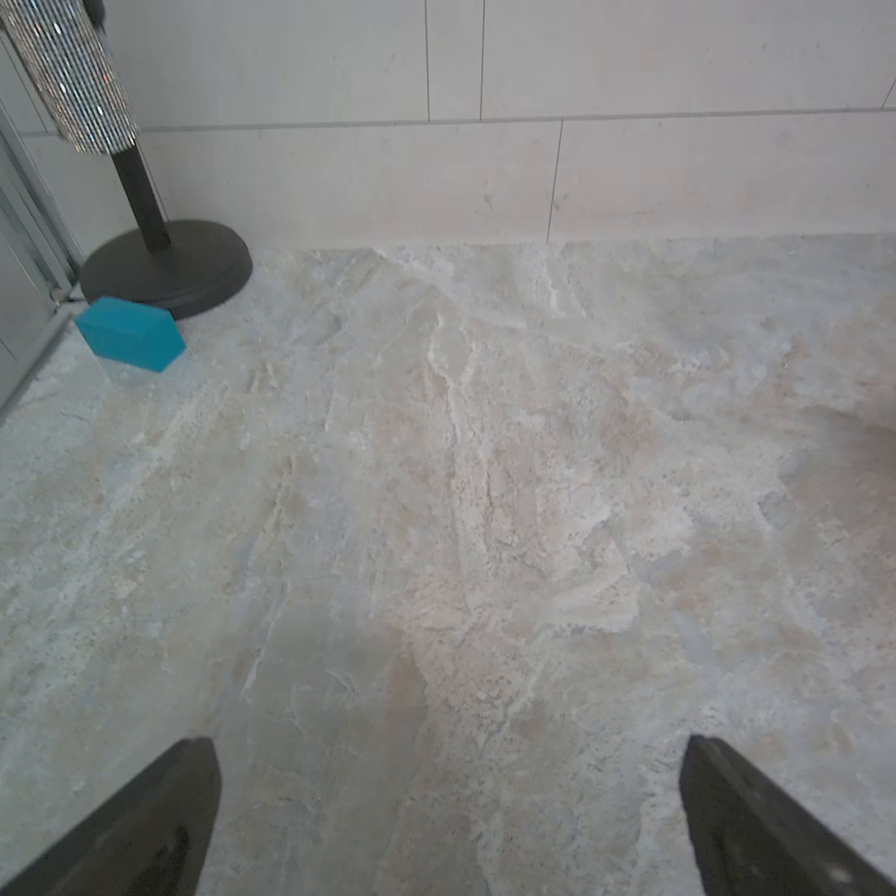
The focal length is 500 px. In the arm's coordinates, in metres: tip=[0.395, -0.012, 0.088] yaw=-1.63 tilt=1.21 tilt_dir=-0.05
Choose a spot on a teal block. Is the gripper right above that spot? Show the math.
Teal block: at (131, 334)
Spot straight below the gripper: (460, 830)
Offset right in the picture ≈ -0.186 m
Offset up in the picture ≈ 0.216 m
Picture right, in the arm's axes = (cos(yaw), sin(yaw)) = (cos(-1.63), sin(-1.63)) = (-0.059, -0.998)
Picture up, in the arm's axes = (-sin(yaw), cos(yaw)) = (0.998, -0.059)
Move = offset right × picture right + offset up × picture up = -0.186 × (-0.059, -0.998) + 0.216 × (0.998, -0.059) = (0.227, 0.173) m
Target = tip + move = (0.395, -0.012) + (0.227, 0.173) = (0.622, 0.161) m
Distance to move = √(0.227² + 0.173²) = 0.285 m
Lined up (within 0.02 m)? 0.285 ≥ 0.02, so no
